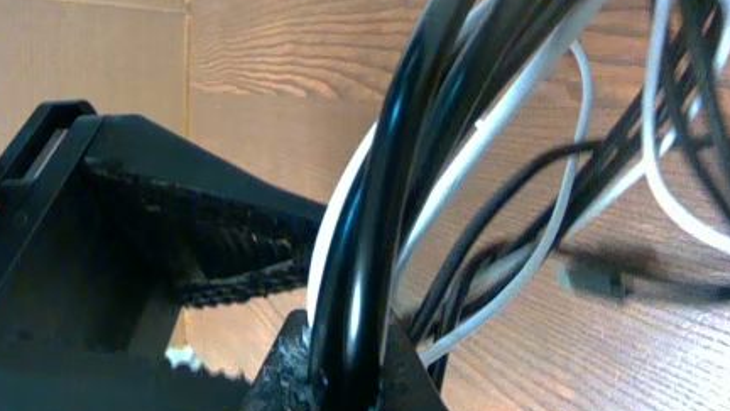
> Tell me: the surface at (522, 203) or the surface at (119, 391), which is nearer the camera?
surface at (119, 391)
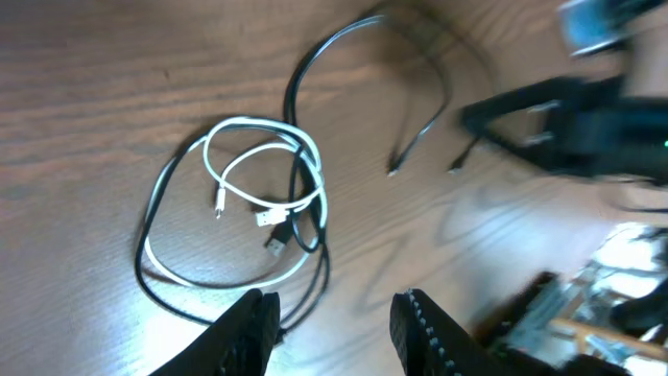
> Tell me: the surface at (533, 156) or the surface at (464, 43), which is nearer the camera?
surface at (533, 156)
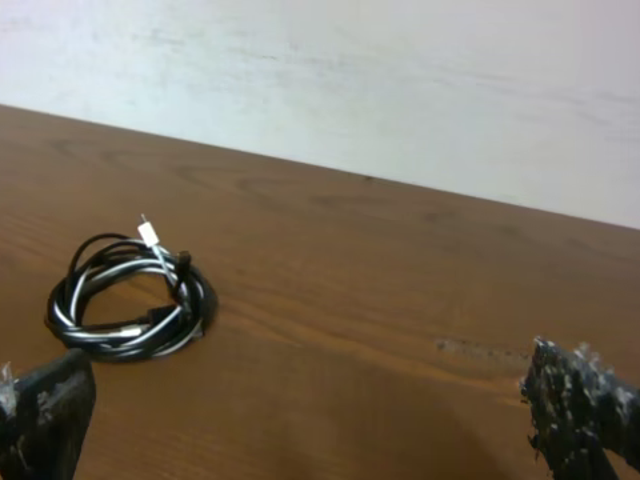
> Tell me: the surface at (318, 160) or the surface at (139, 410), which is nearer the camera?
surface at (139, 410)
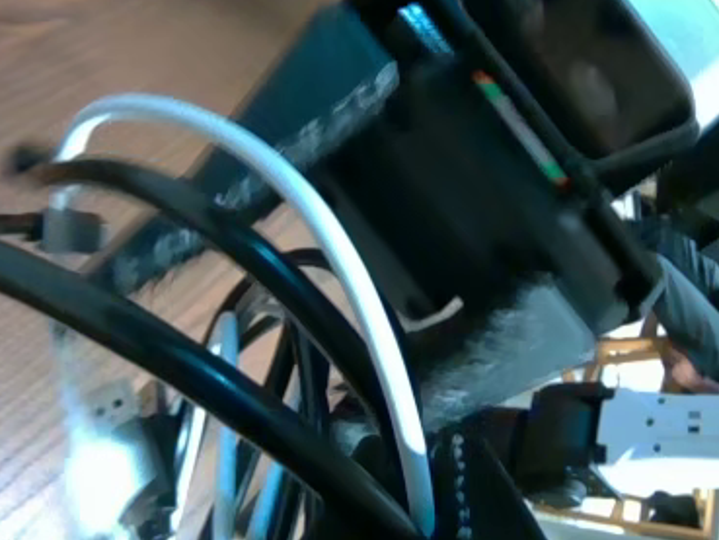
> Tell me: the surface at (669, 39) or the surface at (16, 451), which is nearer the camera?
surface at (669, 39)
